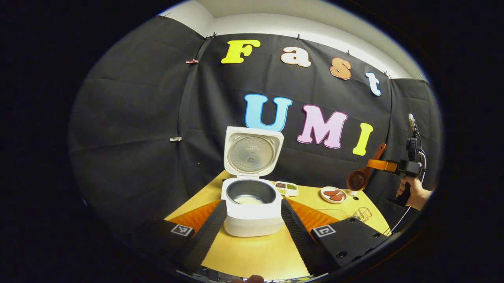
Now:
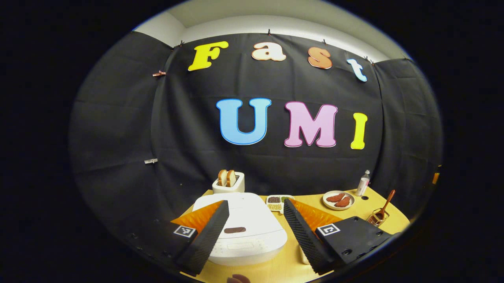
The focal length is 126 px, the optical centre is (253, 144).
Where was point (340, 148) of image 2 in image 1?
[343, 151]
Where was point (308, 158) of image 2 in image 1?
[314, 155]
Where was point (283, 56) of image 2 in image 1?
[308, 63]
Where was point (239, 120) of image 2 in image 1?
[263, 114]
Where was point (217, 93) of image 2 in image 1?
[246, 87]
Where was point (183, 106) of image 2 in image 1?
[213, 94]
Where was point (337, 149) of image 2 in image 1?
[340, 151]
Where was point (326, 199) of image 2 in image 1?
[323, 192]
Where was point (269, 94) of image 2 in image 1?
[291, 95]
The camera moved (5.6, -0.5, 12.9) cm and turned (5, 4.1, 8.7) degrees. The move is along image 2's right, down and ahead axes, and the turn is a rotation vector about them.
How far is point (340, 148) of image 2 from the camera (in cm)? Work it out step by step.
Match in image 1: (343, 151)
Lens distortion: too large to triangulate
Depth by eye ≈ 64.6 cm
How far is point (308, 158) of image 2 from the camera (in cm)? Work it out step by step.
Match in image 1: (314, 155)
Lens distortion: too large to triangulate
Depth by eye ≈ 69.2 cm
